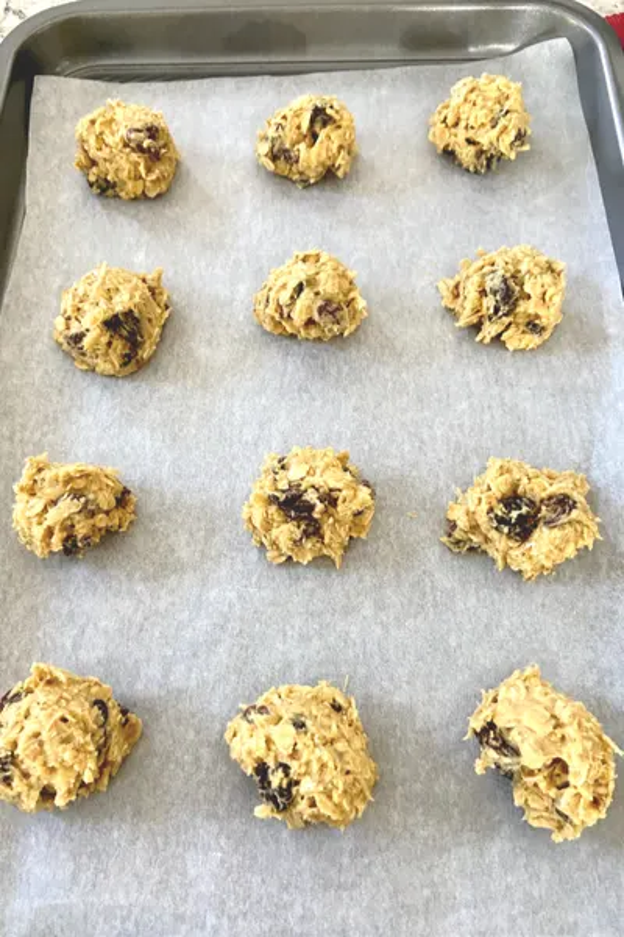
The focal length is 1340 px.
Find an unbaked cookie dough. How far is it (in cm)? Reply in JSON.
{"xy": [546, 753], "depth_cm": 37.7}
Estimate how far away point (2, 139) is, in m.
0.472
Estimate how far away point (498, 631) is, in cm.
41.3
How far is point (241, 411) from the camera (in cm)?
44.6
